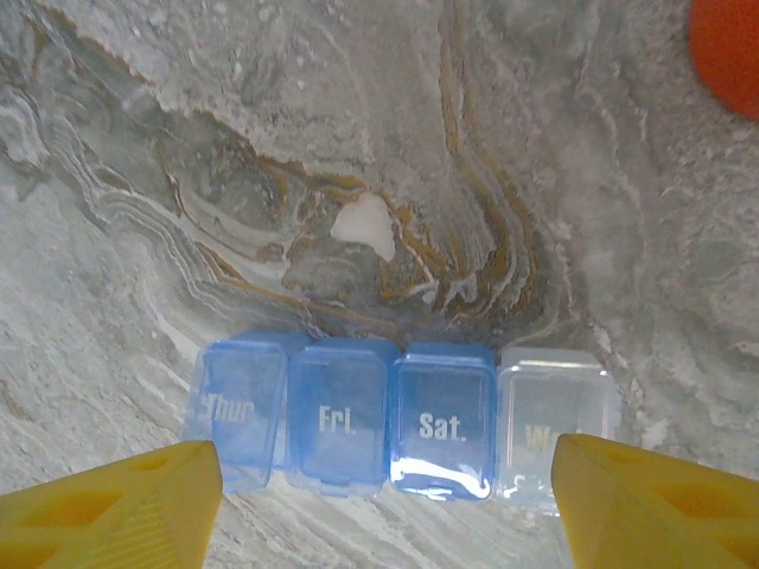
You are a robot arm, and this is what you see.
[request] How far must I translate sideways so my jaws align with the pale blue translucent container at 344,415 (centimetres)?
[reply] 1.1 cm left, roughly.
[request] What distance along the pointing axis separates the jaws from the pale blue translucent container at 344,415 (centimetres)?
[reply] Approximately 3.1 cm.
